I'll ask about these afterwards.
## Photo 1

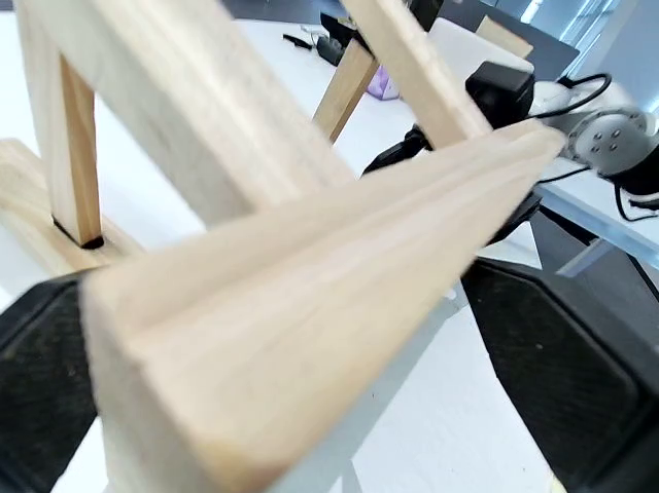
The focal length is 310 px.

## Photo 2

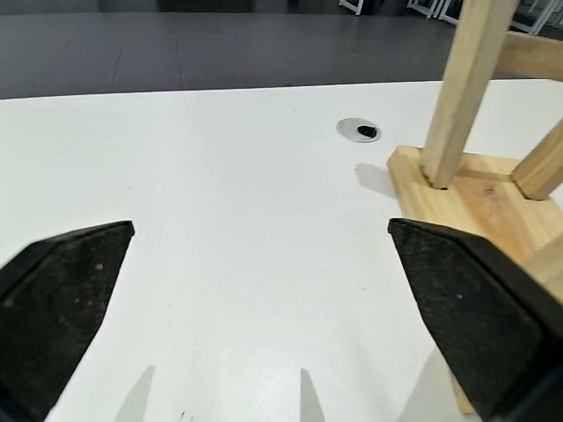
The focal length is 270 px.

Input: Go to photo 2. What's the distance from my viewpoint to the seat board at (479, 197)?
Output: 271 mm
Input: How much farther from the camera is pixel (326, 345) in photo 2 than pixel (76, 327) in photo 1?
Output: 111 mm
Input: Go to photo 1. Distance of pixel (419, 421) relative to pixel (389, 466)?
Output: 35 mm
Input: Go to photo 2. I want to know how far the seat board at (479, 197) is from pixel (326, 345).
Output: 224 mm
